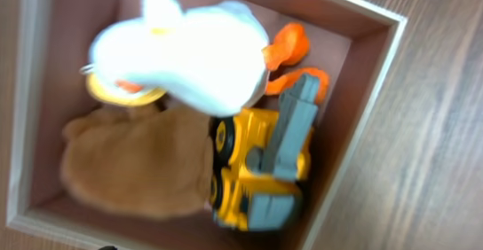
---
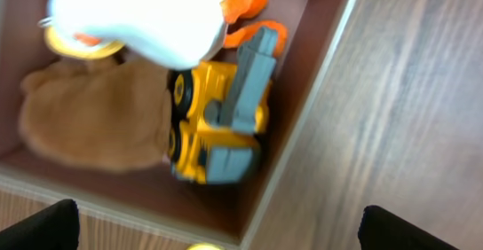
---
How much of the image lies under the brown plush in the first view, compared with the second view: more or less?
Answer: less
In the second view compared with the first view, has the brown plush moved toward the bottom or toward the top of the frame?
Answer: toward the top
